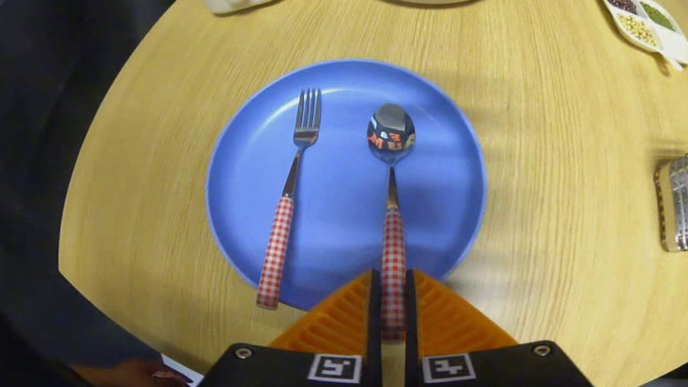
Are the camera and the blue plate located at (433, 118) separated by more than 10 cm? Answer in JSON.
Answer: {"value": true}
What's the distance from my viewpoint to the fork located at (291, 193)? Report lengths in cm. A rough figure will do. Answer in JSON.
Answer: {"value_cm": 23}
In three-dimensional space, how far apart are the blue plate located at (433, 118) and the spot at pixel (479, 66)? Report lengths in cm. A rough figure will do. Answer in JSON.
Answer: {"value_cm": 9}
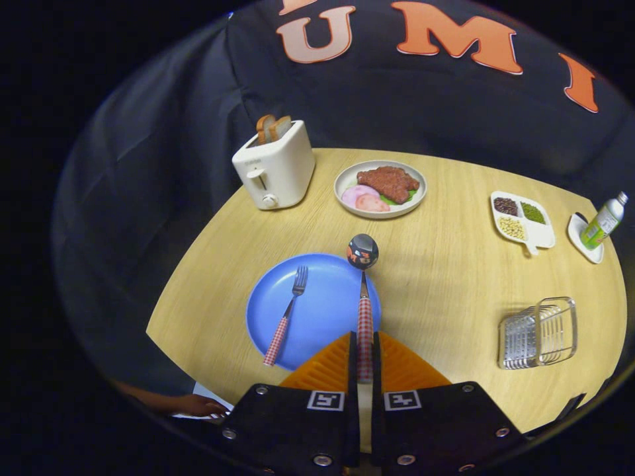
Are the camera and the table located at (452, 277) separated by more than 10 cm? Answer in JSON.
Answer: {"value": true}
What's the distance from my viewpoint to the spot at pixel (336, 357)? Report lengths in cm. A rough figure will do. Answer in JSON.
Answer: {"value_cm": 10}
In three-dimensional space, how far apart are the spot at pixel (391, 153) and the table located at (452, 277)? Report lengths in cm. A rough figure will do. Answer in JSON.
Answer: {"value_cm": 49}
